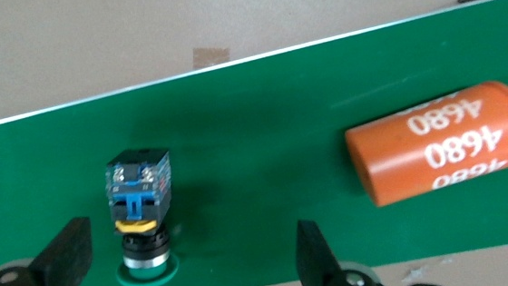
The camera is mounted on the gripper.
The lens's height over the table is 28 centimetres.
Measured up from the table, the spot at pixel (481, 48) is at 7 centimetres.
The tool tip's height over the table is 13 centimetres.
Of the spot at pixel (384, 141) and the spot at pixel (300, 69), the spot at pixel (384, 141) is higher.
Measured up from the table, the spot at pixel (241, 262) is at 7 centimetres.
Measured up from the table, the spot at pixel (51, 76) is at 0 centimetres.
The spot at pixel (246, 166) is 7 centimetres above the table.
